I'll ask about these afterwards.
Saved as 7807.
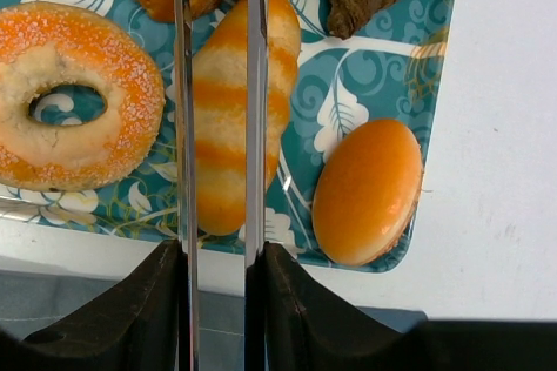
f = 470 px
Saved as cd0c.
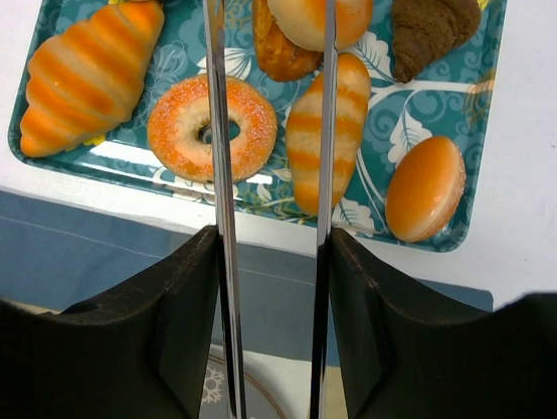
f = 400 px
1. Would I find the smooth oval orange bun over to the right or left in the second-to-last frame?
right
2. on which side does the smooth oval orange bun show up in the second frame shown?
right
